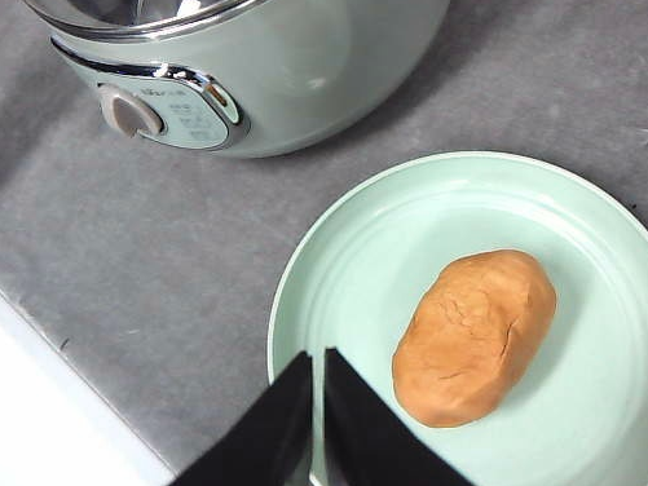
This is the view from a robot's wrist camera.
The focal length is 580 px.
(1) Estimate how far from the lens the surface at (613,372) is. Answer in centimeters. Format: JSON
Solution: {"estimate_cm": 27.9}
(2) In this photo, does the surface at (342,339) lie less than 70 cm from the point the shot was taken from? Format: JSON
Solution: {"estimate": true}
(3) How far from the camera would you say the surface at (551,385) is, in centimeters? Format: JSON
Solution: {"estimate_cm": 28.6}
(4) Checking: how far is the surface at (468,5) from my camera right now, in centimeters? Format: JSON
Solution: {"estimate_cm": 38.3}
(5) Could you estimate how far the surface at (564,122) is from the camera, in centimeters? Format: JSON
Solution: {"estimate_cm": 33.6}
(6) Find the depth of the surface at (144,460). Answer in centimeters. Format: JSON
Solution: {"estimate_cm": 34.2}
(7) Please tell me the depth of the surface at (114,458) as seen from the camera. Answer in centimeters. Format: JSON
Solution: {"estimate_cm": 34.8}
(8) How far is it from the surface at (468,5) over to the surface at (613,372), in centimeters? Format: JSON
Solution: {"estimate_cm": 24.4}
